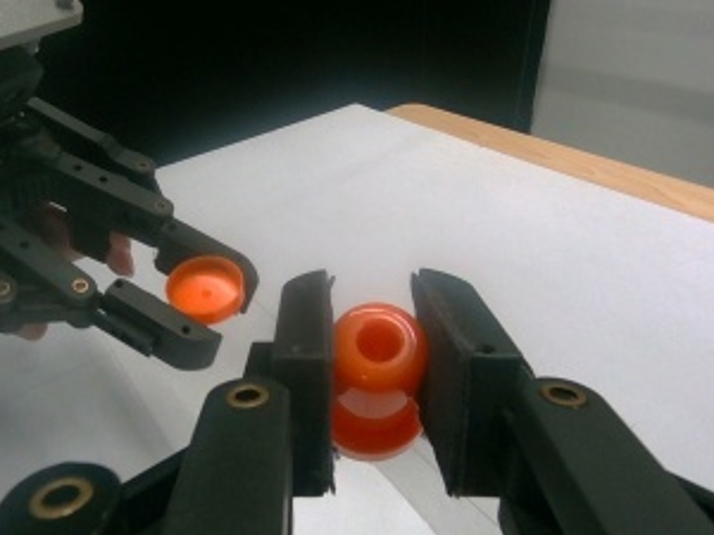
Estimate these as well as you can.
the orange cap aperture needed (millimeters) = 27
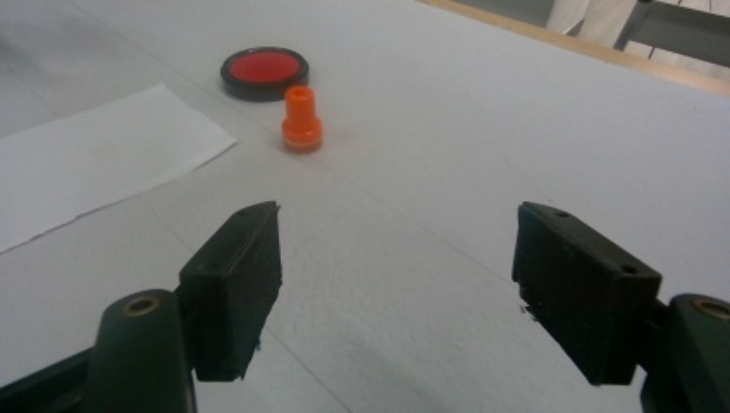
the small orange stamp aperture needed (millimeters) = 23
